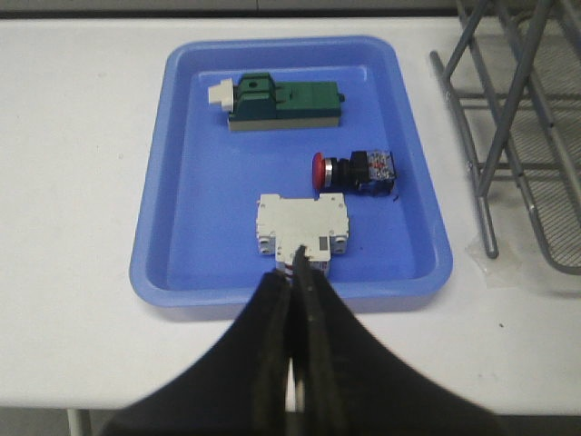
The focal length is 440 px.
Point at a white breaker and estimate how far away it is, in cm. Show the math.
Position in the image: (301, 225)
Edges: (256, 232), (349, 232)
Size in the image = 349 − 256 = 93 px
Actual size ≈ 7.7 cm
Depth = focal length × actual size ÷ size in the image = 440 × 7.7 ÷ 93 = 36.4 cm
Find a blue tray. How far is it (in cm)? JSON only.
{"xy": [182, 272], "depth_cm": 38.8}
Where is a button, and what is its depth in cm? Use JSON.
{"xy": [356, 171], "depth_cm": 41.0}
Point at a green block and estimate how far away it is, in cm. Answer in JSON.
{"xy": [281, 102], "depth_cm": 46.3}
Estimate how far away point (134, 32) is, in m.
0.585
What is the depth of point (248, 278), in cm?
38.5
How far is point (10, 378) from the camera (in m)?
0.345
